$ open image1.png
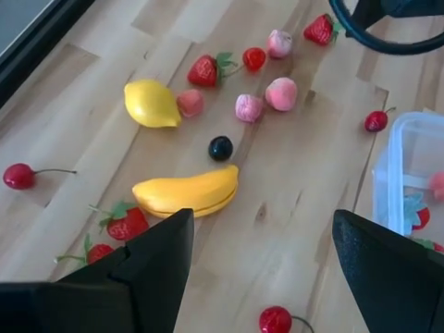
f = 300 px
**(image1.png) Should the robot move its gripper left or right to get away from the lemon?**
right

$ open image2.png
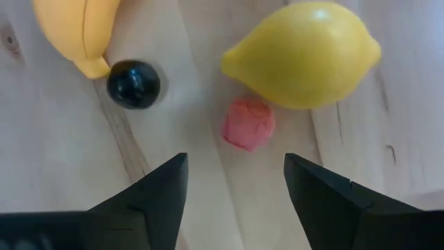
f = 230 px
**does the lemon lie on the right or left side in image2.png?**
right

